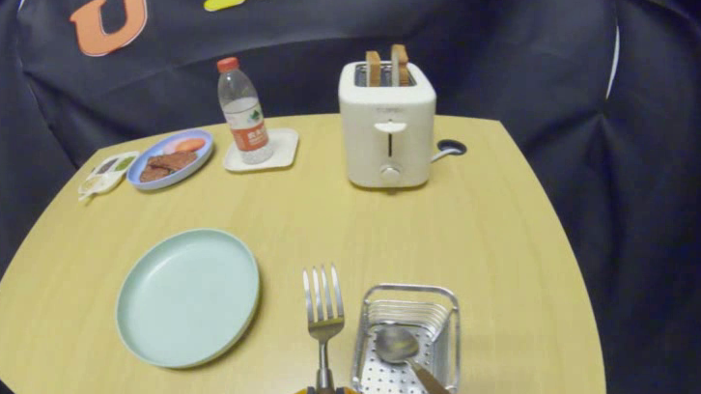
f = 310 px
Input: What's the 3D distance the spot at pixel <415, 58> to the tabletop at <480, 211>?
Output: 49 centimeters
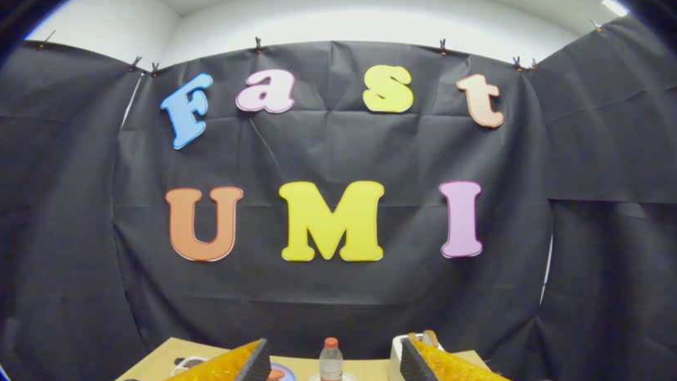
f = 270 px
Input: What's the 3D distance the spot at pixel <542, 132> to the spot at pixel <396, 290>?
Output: 97 centimeters
